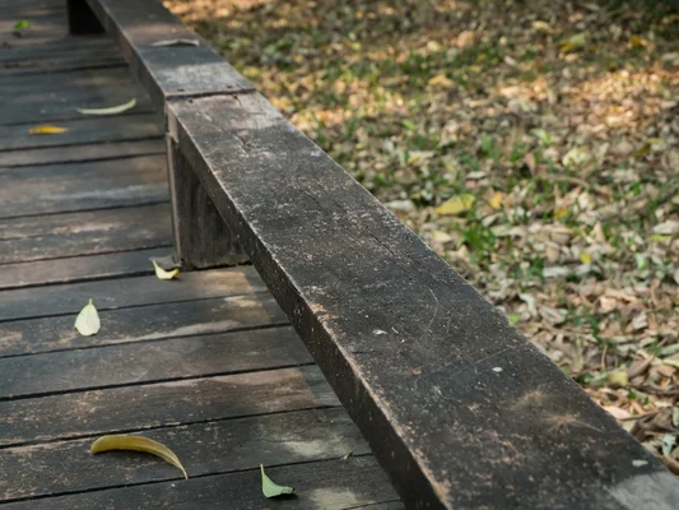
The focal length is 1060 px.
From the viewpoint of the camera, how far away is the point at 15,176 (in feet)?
11.8

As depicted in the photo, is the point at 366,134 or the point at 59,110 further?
the point at 366,134

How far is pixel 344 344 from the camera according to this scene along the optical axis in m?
1.45

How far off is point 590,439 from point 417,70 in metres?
5.03

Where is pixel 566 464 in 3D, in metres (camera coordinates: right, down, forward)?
(0.25, 0.23, 1.16)

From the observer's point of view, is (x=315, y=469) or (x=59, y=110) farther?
(x=59, y=110)

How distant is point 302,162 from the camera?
227 cm

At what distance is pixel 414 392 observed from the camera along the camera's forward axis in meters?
1.32

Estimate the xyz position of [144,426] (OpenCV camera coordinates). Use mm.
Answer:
(-397, 349, 2156)

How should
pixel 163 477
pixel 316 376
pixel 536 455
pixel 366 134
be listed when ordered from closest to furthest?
pixel 536 455
pixel 163 477
pixel 316 376
pixel 366 134

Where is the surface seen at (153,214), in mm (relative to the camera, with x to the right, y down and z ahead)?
(-581, -125, 3306)

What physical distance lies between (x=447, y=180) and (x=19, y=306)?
2295 millimetres

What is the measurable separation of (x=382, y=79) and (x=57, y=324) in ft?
12.2

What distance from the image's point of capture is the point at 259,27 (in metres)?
7.45

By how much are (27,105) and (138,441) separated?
265cm

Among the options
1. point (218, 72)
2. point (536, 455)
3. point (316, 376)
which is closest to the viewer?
point (536, 455)

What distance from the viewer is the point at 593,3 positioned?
6.62 metres

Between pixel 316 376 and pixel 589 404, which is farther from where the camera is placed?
pixel 316 376

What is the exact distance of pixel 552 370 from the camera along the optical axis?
136 cm

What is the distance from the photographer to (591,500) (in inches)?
43.5

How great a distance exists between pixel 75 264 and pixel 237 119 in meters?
0.68

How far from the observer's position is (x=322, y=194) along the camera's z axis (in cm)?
207

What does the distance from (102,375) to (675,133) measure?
3216 mm
